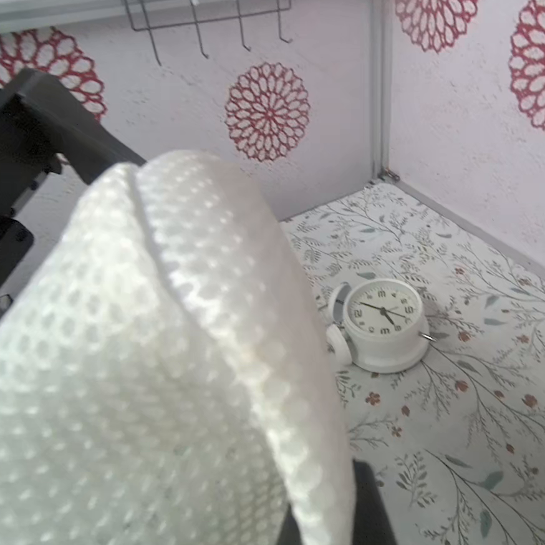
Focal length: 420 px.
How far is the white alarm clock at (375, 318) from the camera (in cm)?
53.7
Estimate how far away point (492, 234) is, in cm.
72.7
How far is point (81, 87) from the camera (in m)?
0.61
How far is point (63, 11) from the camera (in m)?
0.54
